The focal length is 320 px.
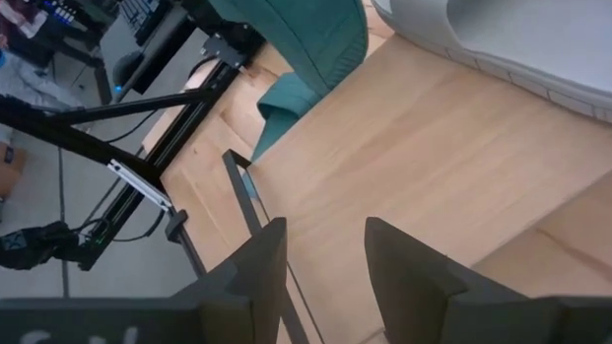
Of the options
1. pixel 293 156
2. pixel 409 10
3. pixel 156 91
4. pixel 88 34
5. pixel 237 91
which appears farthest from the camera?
pixel 88 34

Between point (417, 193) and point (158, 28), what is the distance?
3.292 ft

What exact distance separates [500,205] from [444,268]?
0.151 meters

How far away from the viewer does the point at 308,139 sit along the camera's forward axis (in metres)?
0.304

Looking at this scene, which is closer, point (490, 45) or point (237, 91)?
point (490, 45)

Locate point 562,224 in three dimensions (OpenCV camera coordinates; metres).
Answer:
(0.231, 0.047, 0.291)

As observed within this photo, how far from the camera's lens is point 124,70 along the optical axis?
916 millimetres

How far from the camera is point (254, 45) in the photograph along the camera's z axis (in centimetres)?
70.1

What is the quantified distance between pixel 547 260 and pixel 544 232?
2.6 cm

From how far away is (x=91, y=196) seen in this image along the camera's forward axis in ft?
10.098

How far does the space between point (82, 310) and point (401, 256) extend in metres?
0.064

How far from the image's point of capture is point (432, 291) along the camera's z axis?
6.4cm

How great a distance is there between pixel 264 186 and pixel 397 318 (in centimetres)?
24.2

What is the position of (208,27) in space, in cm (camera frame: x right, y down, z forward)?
(-20.0, -29.7, 64.9)

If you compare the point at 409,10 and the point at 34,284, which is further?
the point at 34,284

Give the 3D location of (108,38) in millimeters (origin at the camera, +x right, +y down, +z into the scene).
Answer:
(-745, -503, 1185)

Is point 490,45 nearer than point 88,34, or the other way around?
point 490,45

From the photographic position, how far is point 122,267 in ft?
7.463

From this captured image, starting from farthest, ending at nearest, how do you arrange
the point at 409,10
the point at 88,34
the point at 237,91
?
the point at 88,34 → the point at 237,91 → the point at 409,10

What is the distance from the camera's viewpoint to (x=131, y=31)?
101.6cm

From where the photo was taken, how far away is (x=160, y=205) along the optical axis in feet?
2.159

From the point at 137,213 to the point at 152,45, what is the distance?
48.7 centimetres

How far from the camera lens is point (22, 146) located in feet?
17.020
